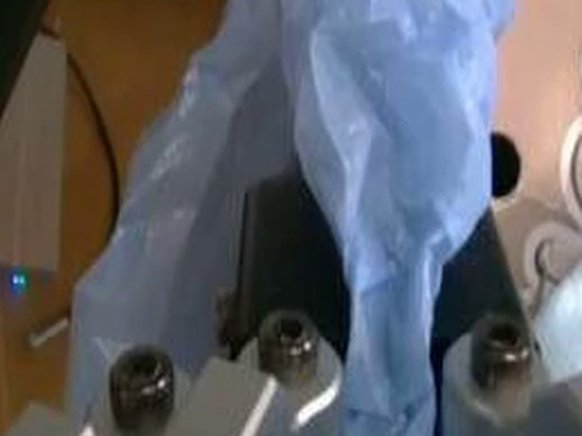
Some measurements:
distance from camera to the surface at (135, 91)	1050 mm
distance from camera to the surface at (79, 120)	993 mm
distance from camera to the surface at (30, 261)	873 mm
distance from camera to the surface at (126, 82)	1048 mm
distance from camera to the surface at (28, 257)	874 mm
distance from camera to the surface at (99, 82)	1025 mm
